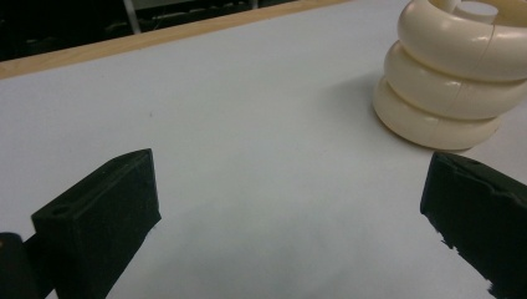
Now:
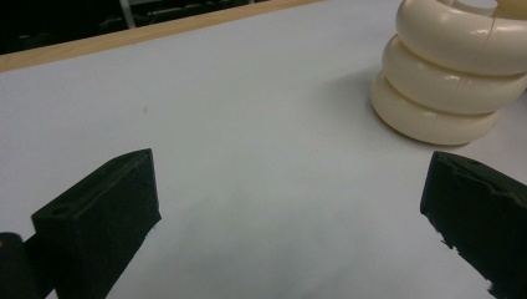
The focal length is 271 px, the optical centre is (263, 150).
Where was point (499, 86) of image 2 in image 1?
[500, 92]
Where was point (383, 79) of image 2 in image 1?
[385, 84]
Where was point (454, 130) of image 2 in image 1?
[456, 135]
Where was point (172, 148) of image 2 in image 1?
[176, 152]
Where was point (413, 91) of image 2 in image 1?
[415, 96]
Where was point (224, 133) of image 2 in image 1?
[227, 137]
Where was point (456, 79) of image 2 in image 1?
[457, 84]
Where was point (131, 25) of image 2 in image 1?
[136, 30]
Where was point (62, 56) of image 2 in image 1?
[70, 61]
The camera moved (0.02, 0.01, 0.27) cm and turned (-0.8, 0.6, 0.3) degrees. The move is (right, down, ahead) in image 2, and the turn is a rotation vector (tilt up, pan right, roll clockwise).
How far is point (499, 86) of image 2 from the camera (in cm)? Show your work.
Same point in image 1: (500, 92)
Lens distortion: small
Without the rotation = (500, 92) rotated by (0.8, -0.6, -0.3) degrees = (495, 87)
Parallax in x = 495 − 499 = -4 px, too small to triangulate
Depth ≈ 17.7 cm
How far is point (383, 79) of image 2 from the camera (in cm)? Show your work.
Same point in image 1: (385, 84)
Lens distortion: small
Without the rotation = (385, 84) rotated by (0.8, -0.6, -0.3) degrees = (382, 80)
Parallax in x = 382 − 383 = -1 px, too small to triangulate
Depth ≈ 23.5 cm
